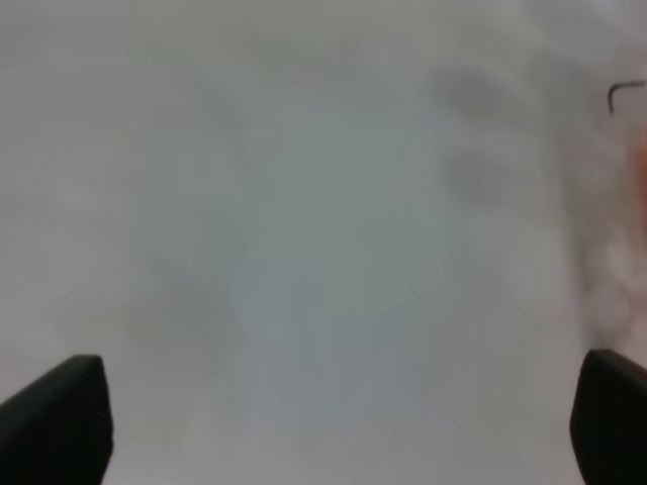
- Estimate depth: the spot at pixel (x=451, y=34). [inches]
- 10.1 inches.
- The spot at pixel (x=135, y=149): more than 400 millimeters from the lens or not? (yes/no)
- No.
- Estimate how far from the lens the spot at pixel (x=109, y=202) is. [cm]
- 23.2 centimeters.
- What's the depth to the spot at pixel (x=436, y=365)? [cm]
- 22.0 centimeters.
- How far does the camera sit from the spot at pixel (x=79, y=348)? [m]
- 0.218 meters.
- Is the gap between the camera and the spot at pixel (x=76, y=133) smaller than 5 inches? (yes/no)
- No.
